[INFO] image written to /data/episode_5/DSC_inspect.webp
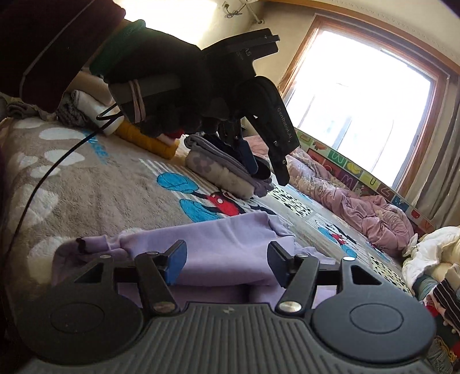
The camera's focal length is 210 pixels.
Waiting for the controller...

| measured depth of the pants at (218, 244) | 10.0 in |
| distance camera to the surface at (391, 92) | 55.4 in |
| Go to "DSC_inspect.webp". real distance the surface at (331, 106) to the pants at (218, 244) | 78.7 in |
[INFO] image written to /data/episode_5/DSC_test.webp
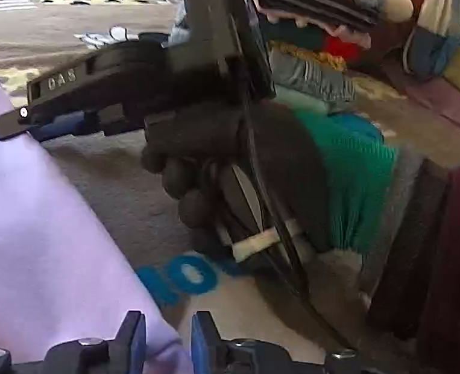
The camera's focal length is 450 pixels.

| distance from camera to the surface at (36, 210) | 7.0 in |
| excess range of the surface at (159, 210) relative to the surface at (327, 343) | 1.7 in |
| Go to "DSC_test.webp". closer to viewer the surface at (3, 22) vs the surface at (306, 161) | the surface at (306, 161) |
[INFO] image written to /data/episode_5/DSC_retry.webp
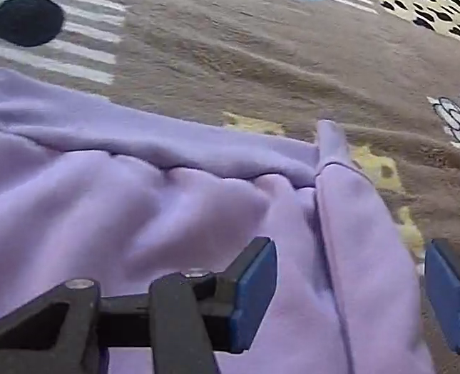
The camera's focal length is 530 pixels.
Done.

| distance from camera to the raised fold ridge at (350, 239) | 11.6 in |
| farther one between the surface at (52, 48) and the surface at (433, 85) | the surface at (433, 85) |
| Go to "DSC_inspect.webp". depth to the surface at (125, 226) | 9.6 in |
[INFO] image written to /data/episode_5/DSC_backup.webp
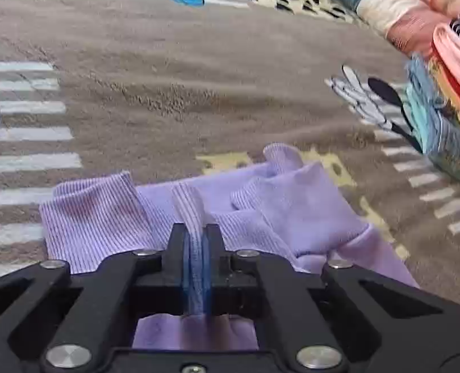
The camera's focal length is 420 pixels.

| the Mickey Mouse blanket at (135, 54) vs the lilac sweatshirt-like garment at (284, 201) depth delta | 3.4 in |
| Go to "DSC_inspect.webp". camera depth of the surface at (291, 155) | 65.3 in |
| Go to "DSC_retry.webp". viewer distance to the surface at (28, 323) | 3.6 in |
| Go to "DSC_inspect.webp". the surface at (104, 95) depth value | 16.6 in |
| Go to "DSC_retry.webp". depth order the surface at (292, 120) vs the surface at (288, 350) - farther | the surface at (292, 120) |
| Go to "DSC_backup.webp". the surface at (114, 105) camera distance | 11.2 in |
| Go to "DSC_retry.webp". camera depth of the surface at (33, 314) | 3.6 in |
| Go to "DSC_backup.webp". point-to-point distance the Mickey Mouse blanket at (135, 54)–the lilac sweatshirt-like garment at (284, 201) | 7.3 in |
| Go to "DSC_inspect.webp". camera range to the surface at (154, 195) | 13.8 in |
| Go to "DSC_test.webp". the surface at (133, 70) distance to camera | 7.2 in |
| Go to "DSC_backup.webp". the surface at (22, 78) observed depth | 10.3 in |
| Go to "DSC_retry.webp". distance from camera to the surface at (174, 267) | 10.4 in |
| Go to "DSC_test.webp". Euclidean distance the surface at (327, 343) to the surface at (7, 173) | 6.5 in |
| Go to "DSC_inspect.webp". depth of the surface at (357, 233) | 44.4 in |
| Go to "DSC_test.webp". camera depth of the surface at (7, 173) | 7.5 in |
